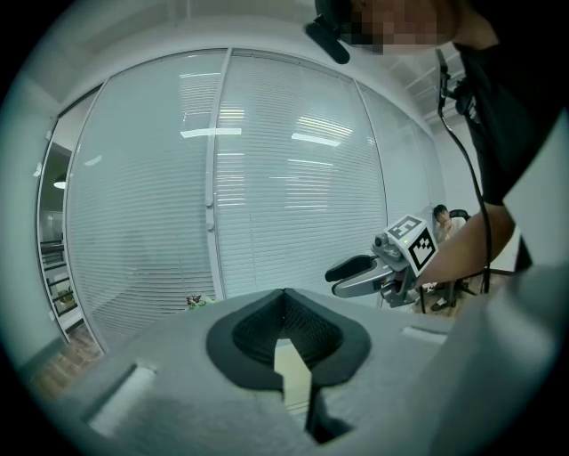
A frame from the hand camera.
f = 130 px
| sensor-to-surface at (220, 158) distance (centimetres) | 53 |
| the surface at (312, 197)/the surface at (172, 191) closer to camera | surface at (172, 191) |
| depth at the surface at (348, 207) (centimetres) | 73 |
| depth to the surface at (345, 190) (centimetres) | 72 |
